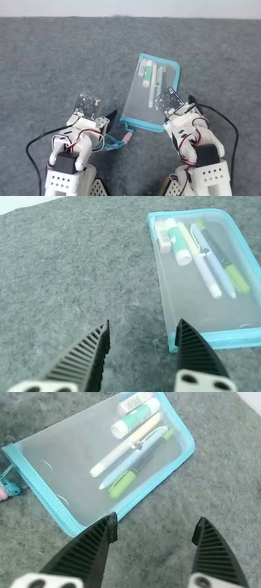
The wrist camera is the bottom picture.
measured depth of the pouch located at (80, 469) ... 22.0 cm
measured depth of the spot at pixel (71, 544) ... 9.3 cm
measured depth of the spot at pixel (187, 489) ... 26.9 cm
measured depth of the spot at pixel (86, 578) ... 7.8 cm
